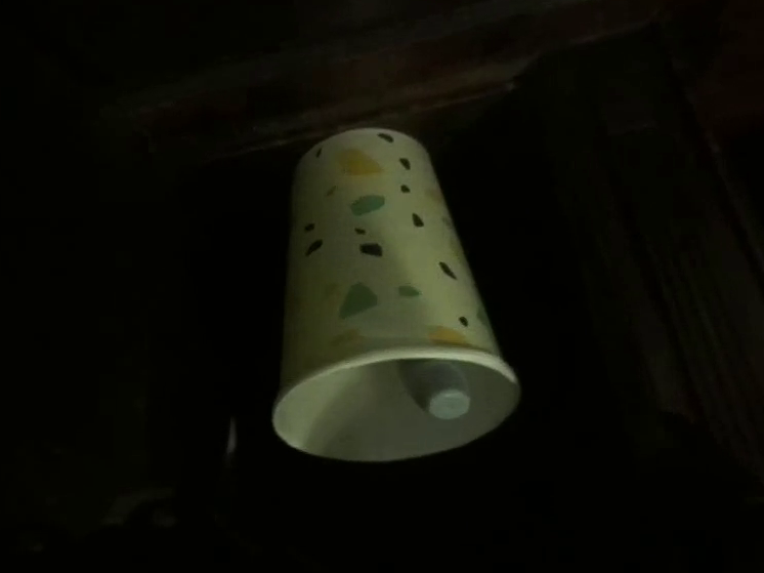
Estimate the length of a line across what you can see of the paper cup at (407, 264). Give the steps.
Actual span ≈ 12.7 cm
Opposite edges: (391, 459), (418, 143)
Apparent span = √((418 − 391)² + (459 − 143)²) = 317 px
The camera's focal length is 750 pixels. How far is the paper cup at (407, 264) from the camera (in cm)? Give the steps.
Distance = focal length × actual span / apparent span = 750 × 12.7 / 317 = 30.0 cm
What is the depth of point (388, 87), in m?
0.286
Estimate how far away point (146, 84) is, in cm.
28.2
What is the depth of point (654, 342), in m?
0.229
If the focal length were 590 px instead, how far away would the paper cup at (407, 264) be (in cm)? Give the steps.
Distance = focal length × actual span / apparent span = 590 × 12.7 / 317 = 23.6 cm
